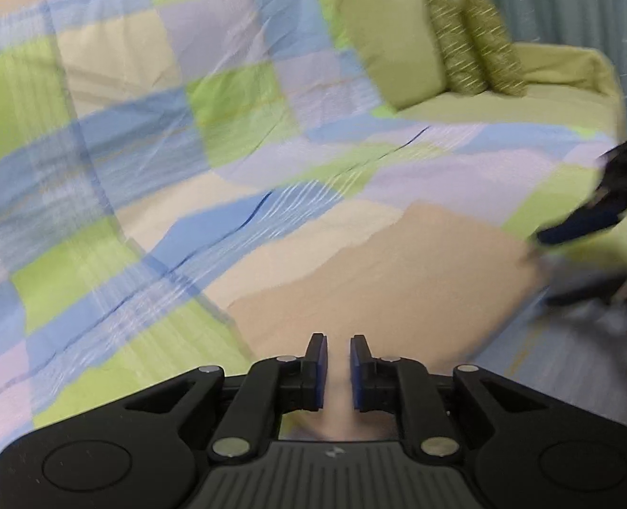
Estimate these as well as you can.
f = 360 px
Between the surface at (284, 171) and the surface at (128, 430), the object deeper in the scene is the surface at (284, 171).
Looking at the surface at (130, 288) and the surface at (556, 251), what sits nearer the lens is the surface at (556, 251).
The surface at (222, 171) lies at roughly 51.2 centimeters from the camera.
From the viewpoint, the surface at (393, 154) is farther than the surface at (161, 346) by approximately 20.3 centimeters.
